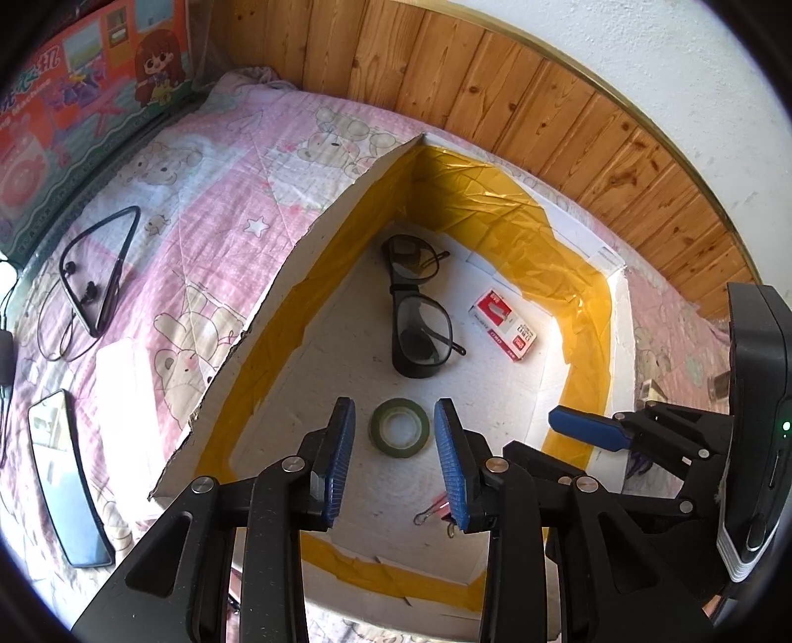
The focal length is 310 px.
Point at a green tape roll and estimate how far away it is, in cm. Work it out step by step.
Location: (400, 434)
Edge pixels: (399, 397), (399, 458)
Size in the image = 458 - 397 = 61 px
Real size ≈ 4.8 cm
Distance = focal length · real size / size in the image = 310 · 4.8 / 61 = 24.4 cm
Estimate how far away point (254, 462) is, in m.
0.199
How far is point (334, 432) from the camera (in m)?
0.093
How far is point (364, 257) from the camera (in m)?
0.289
